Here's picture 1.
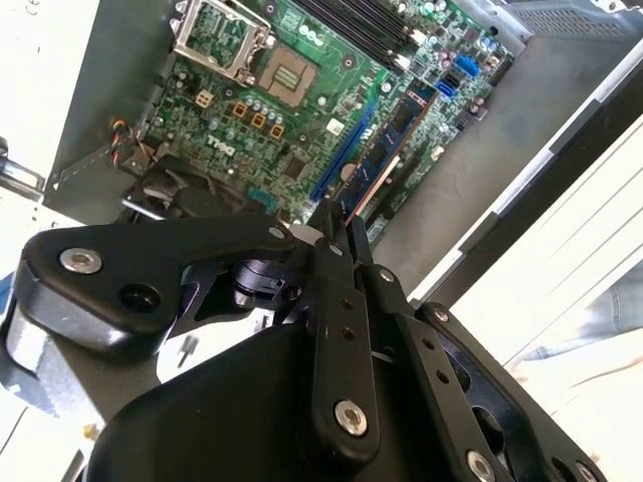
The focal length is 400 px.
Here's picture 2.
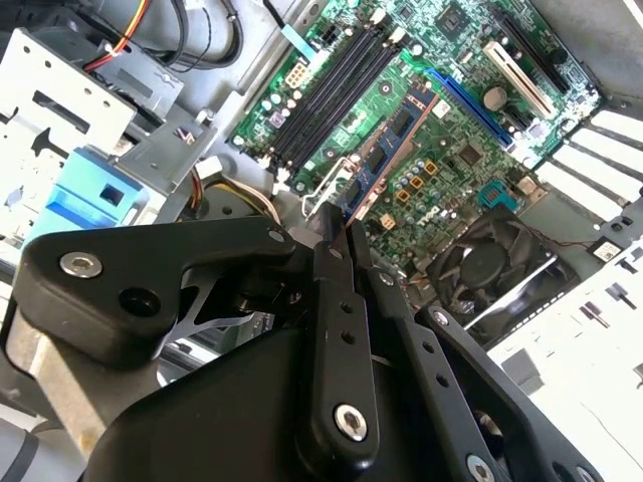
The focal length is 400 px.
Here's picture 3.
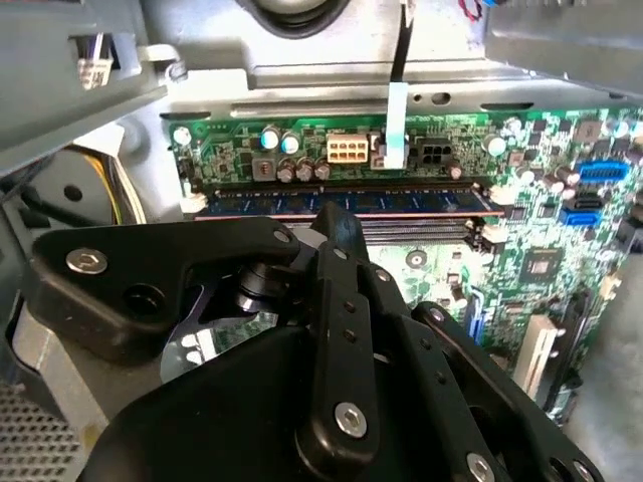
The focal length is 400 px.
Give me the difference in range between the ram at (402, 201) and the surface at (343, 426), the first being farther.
12.2 centimeters
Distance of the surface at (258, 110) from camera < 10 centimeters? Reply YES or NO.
NO
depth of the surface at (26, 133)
10.1 centimeters
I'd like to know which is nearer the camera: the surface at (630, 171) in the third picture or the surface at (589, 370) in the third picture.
the surface at (630, 171) in the third picture
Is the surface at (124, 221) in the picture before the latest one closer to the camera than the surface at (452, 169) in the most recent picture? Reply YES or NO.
NO
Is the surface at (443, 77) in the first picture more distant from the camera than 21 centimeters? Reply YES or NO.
YES
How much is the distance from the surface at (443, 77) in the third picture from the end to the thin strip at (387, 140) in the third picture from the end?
22.1 centimeters
